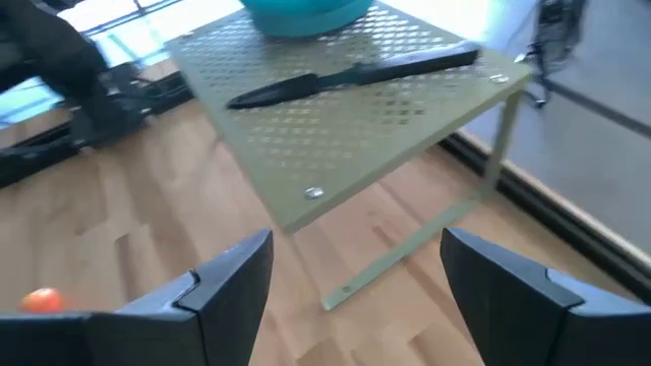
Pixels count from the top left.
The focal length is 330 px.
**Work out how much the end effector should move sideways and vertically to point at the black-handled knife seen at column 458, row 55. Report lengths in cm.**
Lining the jaws up with the black-handled knife requires a translation of 9.2 centimetres to the right and 5.9 centimetres up.

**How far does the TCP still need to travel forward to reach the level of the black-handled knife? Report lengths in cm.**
The black-handled knife lies ahead of the gripper tips, along the gripper axis, by 19.0 centimetres.

